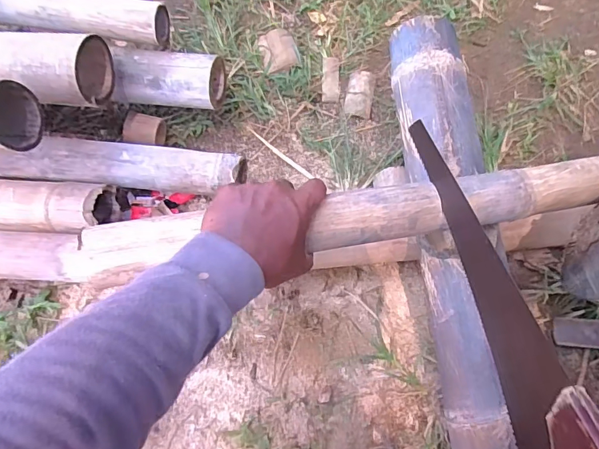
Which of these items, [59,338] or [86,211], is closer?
[59,338]

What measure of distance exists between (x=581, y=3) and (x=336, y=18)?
0.481 metres

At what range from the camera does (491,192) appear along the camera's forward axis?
448 mm

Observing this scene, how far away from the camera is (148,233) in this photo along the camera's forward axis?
1.322 ft

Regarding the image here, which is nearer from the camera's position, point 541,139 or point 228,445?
point 228,445

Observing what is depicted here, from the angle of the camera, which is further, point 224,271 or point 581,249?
point 581,249

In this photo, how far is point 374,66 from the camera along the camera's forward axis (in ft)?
2.666

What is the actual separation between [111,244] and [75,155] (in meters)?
0.280

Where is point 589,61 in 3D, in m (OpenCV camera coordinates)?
(0.523, -0.293, 0.750)

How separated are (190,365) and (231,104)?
0.595 m

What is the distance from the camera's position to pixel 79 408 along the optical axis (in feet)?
0.735

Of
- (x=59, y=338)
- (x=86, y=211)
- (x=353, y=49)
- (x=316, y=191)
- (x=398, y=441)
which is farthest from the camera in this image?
(x=353, y=49)

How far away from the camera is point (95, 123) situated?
0.787m

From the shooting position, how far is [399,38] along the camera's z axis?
1.956 ft

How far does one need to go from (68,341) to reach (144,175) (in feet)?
1.301

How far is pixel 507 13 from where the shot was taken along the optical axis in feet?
2.761

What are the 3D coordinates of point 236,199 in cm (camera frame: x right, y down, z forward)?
(-5.4, -2.2, 39.0)

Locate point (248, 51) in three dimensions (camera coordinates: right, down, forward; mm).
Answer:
(-96, -329, 846)

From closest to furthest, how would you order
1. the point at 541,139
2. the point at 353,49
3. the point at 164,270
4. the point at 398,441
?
the point at 164,270 → the point at 398,441 → the point at 541,139 → the point at 353,49

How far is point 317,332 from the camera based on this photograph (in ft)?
1.856

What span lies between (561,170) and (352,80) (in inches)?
17.08

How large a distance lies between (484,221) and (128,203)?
1.718 feet

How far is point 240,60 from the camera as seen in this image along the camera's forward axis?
84.0cm
